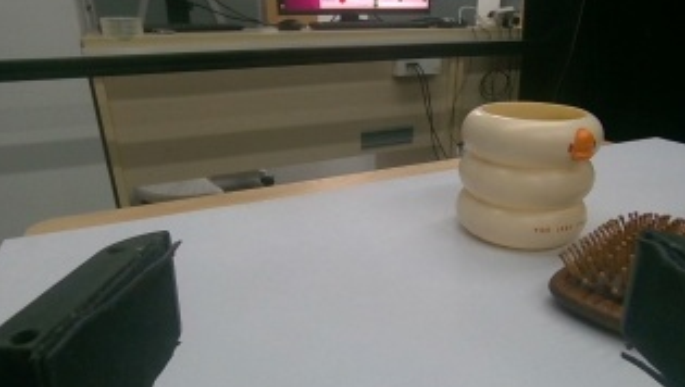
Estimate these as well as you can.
The distance between the camera and the point at (44, 144) comes out to 1.3 meters.
Looking through the camera, the point at (42, 94) is about 1.2 meters away.
The scene depth at the point at (264, 275) is 0.3 meters.
Seen from the camera, the point at (107, 153) lies at a depth of 1.3 meters.
The depth of the point at (383, 333) is 0.3 meters.
The depth of the point at (33, 209) is 1.3 meters.
The point at (383, 333) lies at a distance from the point at (42, 94) of about 1.3 meters.
